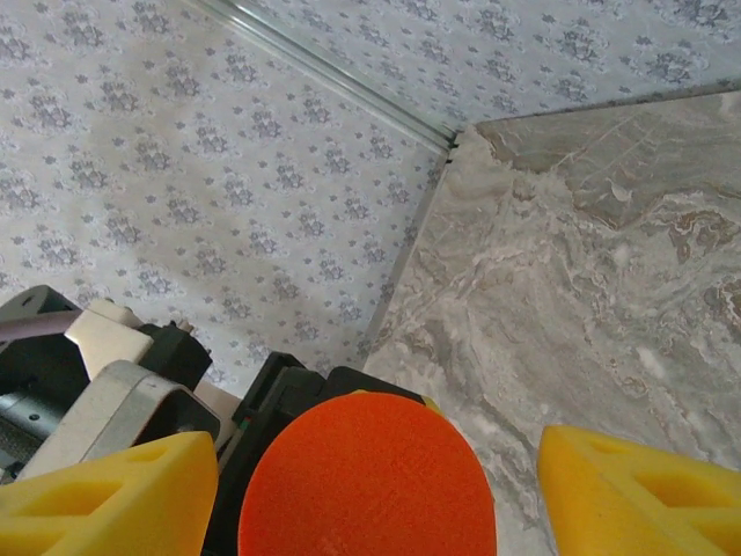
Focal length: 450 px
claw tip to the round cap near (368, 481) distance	0.3 in
